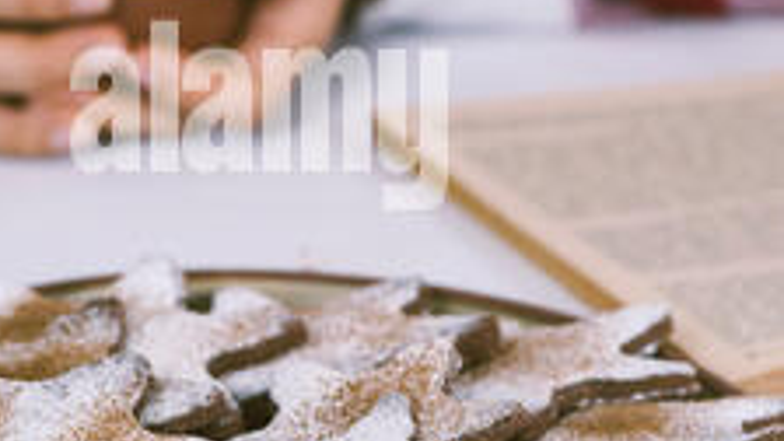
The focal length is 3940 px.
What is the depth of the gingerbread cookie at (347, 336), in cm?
91.2
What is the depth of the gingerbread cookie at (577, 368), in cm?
89.3
